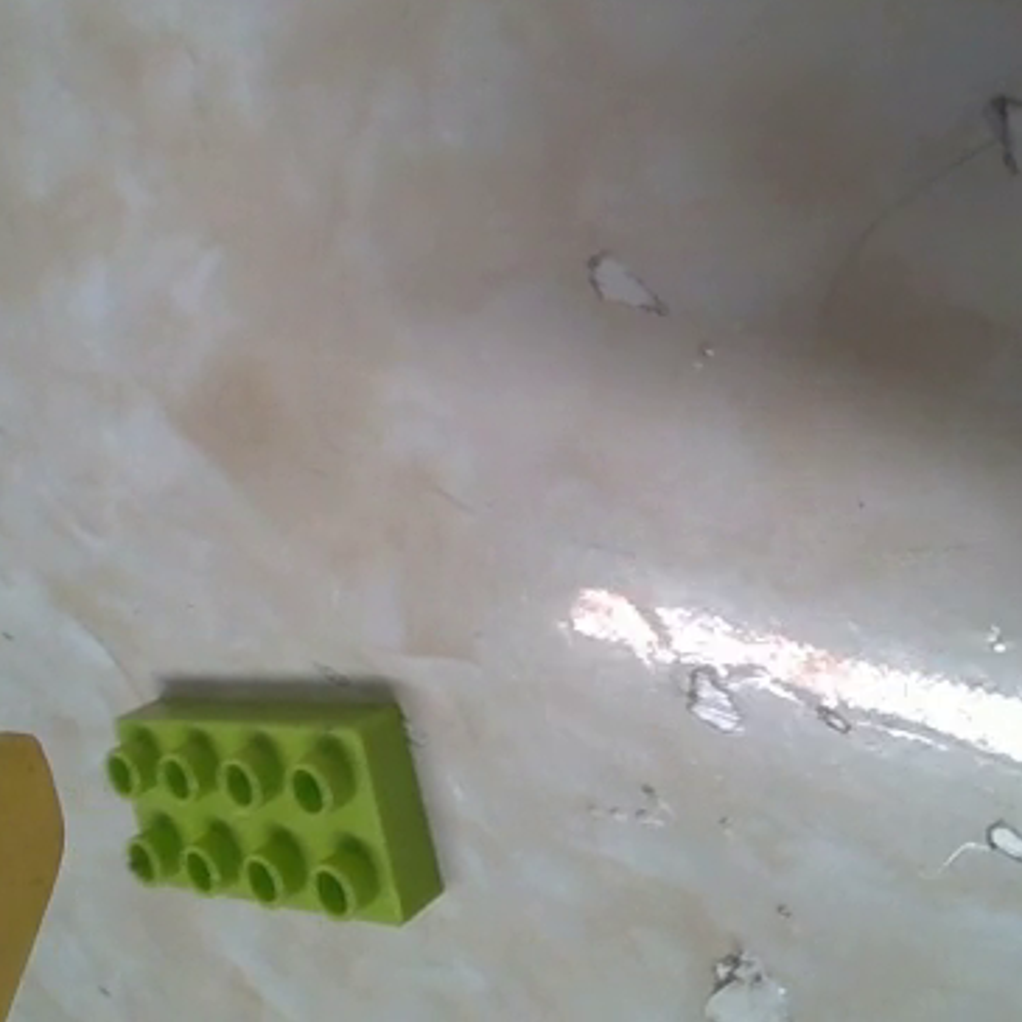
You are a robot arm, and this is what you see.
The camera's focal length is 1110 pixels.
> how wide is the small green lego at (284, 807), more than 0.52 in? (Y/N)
Y.
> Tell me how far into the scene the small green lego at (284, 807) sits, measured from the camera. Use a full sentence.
Looking through the camera, the small green lego at (284, 807) is about 7 in away.
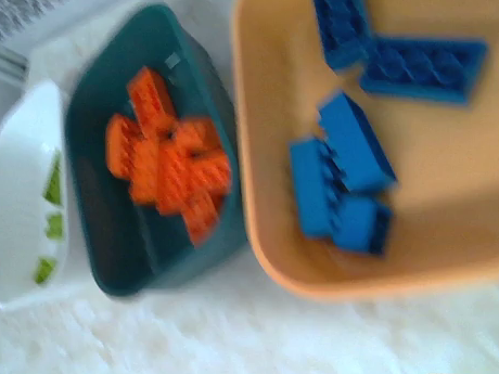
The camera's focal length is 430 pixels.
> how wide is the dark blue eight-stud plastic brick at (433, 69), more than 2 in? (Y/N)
N.
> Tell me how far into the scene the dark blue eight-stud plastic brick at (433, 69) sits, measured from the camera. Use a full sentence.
Looking through the camera, the dark blue eight-stud plastic brick at (433, 69) is about 10 in away.
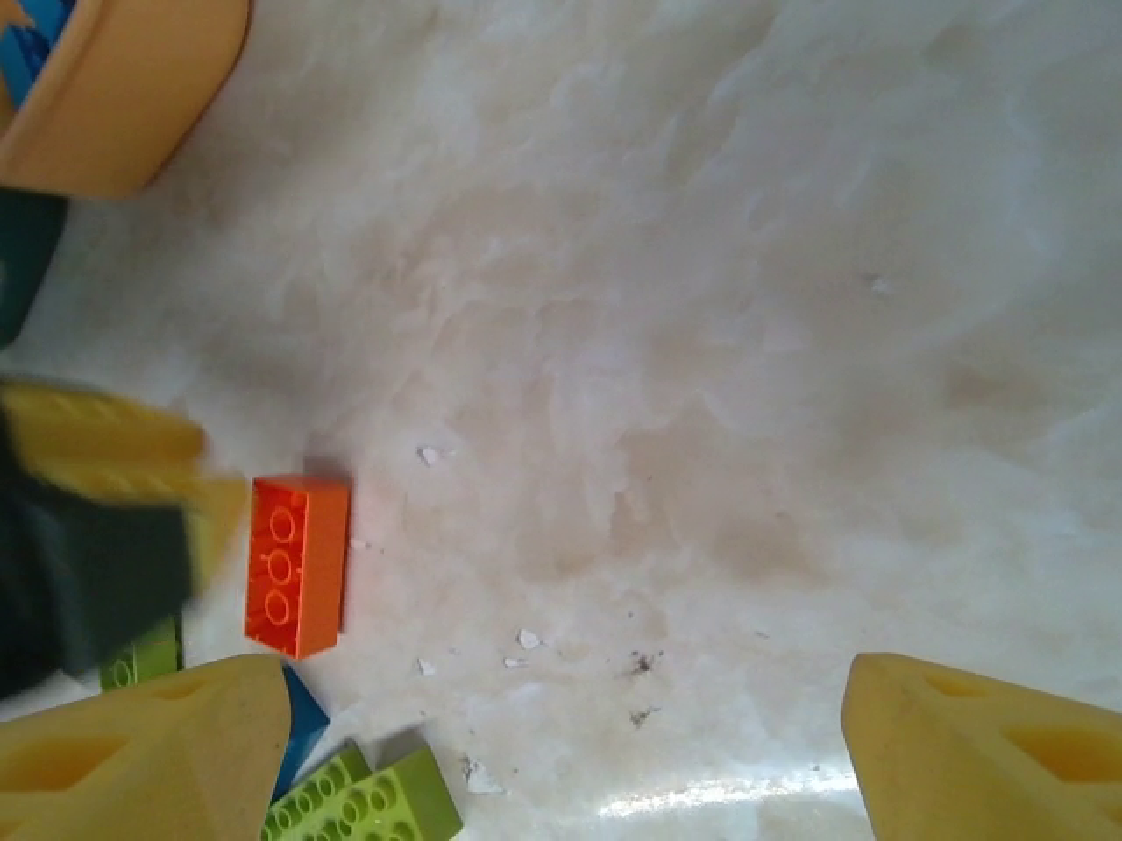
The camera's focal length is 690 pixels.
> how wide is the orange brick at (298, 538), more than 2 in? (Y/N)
N.
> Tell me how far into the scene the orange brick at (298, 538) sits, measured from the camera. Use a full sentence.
Looking through the camera, the orange brick at (298, 538) is about 10 in away.
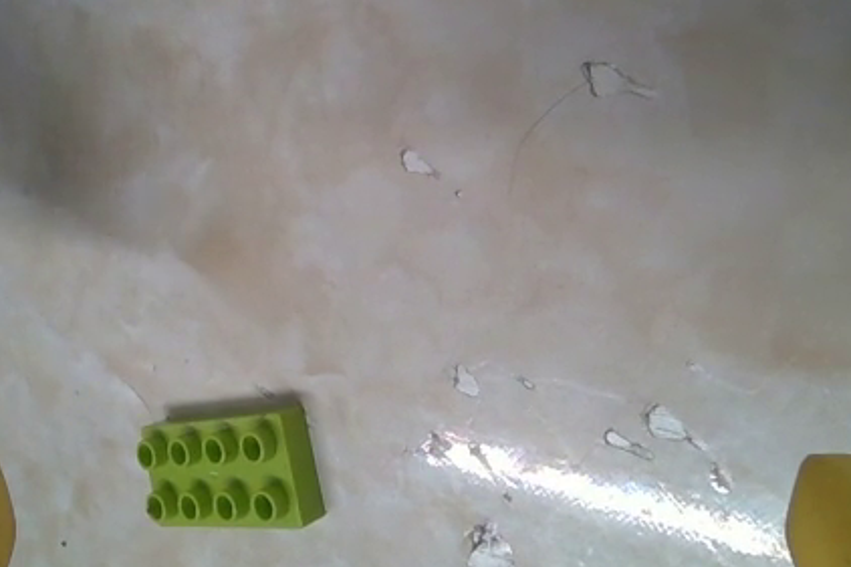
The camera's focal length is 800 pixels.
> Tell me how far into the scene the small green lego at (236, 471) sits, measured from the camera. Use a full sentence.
Looking through the camera, the small green lego at (236, 471) is about 9 in away.
